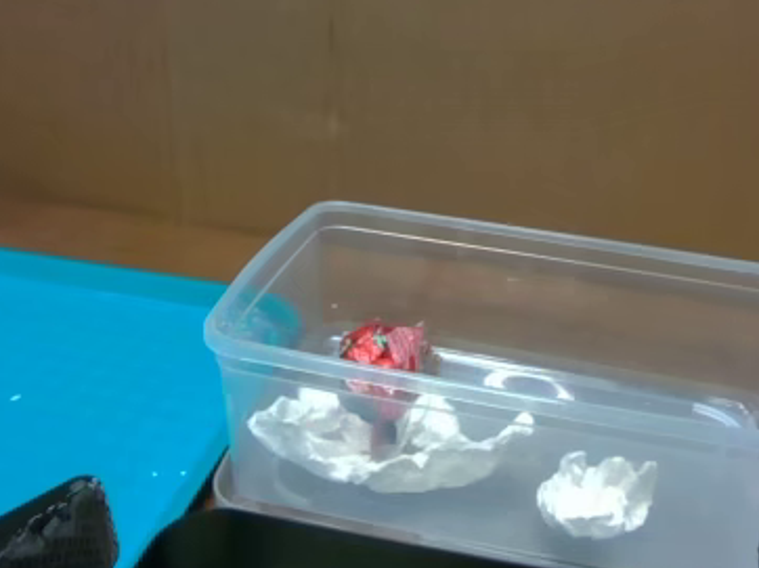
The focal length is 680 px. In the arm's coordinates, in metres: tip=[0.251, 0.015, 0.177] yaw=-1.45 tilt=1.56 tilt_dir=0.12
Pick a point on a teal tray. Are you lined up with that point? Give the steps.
Teal tray: at (1, 372)
Going straight down, the gripper lands: below the picture
Offset right in the picture ≈ -0.248 m
Offset up in the picture ≈ 0.271 m
Picture right, in the arm's axes = (cos(yaw), sin(yaw)) = (cos(-1.45), sin(-1.45)) = (0.121, -0.993)
Picture up, in the arm's axes = (-sin(yaw), cos(yaw)) = (0.993, 0.121)
Move = offset right · picture right + offset up · picture up = -0.248 · (0.121, -0.993) + 0.271 · (0.993, 0.121) = (0.239, 0.279) m
Target = tip + move = (0.251, 0.015) + (0.239, 0.279) = (0.490, 0.294) m
Distance to move = √(0.239² + 0.279²) = 0.367 m
Lined up (within 0.02 m)? 0.367 ≥ 0.02, so no
